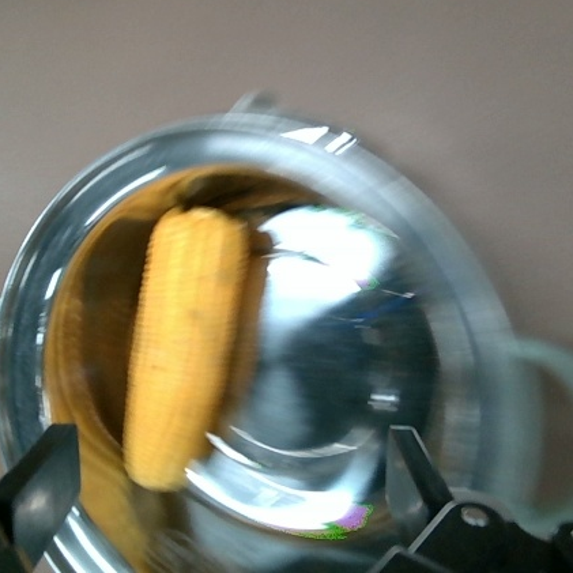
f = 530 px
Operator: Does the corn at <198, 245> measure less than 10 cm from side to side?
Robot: Yes
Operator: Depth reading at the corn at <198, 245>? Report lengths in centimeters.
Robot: 29.1 cm
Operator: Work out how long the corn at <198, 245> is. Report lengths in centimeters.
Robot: 16.6 cm
